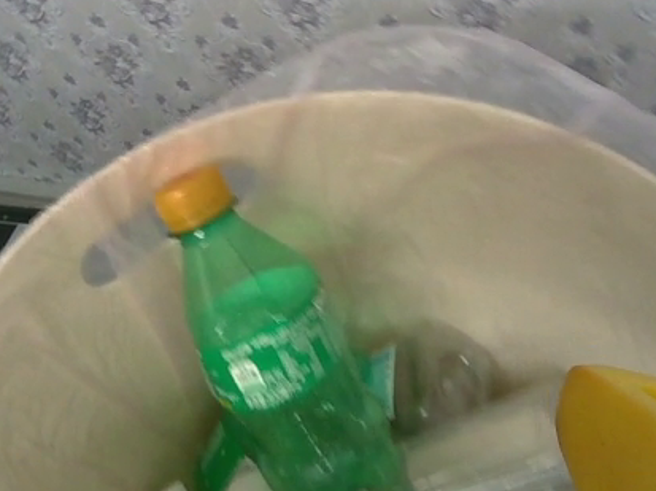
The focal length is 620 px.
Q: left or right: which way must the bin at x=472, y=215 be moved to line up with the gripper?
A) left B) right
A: A
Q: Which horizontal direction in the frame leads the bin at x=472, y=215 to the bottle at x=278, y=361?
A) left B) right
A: A
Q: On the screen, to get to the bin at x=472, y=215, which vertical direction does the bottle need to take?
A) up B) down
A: A
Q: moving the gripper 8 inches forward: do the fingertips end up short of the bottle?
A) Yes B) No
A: B
